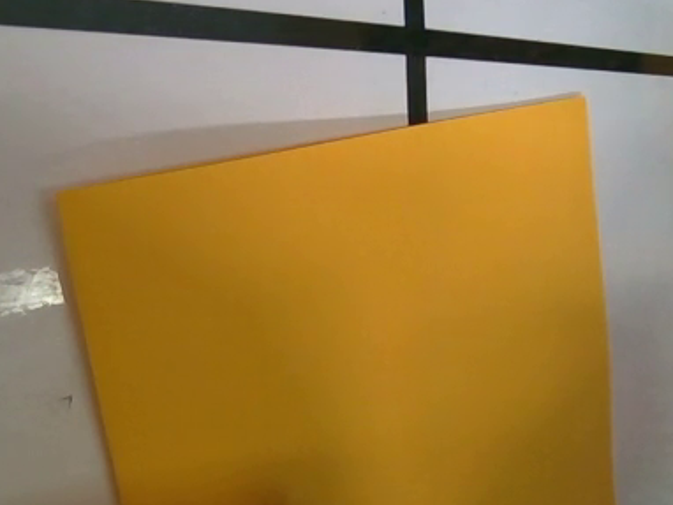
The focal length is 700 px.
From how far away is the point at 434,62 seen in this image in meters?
0.107

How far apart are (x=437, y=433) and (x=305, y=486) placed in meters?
0.026

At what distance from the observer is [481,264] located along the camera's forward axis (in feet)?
0.378

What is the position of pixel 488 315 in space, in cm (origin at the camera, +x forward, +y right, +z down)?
(11.7, 2.5, 1.1)

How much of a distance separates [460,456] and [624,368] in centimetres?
4.7

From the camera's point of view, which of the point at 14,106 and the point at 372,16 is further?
the point at 372,16

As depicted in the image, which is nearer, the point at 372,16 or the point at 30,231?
the point at 30,231

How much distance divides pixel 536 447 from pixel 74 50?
10.0 centimetres

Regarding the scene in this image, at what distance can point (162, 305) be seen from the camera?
0.270 ft

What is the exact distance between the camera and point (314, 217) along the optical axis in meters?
0.095

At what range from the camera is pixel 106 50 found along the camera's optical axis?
7.8 cm

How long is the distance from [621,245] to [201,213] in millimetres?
89

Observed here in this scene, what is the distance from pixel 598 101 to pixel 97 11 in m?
0.092

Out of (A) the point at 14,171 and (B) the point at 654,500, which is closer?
(A) the point at 14,171

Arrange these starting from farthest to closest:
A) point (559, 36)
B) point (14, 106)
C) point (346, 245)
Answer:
1. point (559, 36)
2. point (346, 245)
3. point (14, 106)

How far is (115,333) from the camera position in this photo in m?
0.079

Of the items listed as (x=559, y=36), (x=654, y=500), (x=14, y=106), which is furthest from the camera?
(x=654, y=500)

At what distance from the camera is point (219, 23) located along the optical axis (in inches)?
3.38

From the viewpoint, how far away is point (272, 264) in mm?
91

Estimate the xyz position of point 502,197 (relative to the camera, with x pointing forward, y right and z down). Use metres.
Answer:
(0.118, 0.027, -0.009)

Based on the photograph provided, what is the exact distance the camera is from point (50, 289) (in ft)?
0.244

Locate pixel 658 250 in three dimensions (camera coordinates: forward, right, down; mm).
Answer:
(147, 65, 0)

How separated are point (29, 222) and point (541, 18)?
0.091 m
